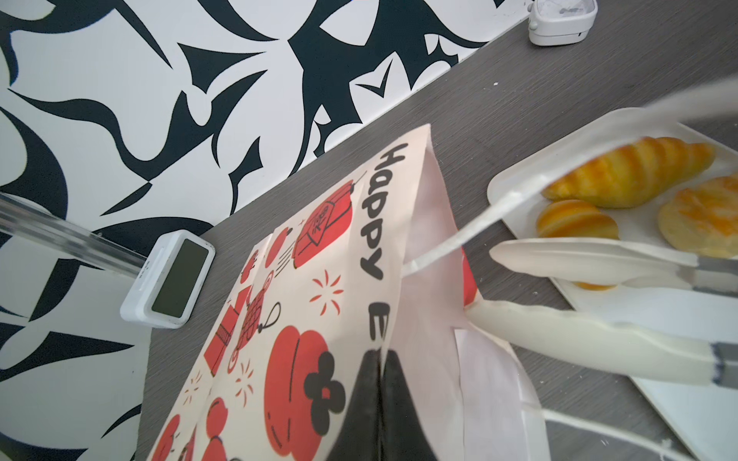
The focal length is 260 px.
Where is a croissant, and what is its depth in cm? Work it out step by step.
Position in the image: (626, 176)
Opposite edges: (618, 148), (642, 203)
Apparent size = √((642 − 618)² + (203 − 148)²) = 60 px
True size ≈ 5.7 cm
Distance = focal length × true size ÷ apparent size = 260 × 5.7 ÷ 60 = 24.7 cm
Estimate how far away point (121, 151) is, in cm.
40.8
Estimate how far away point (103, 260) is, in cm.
47.3
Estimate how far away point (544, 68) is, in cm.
42.8
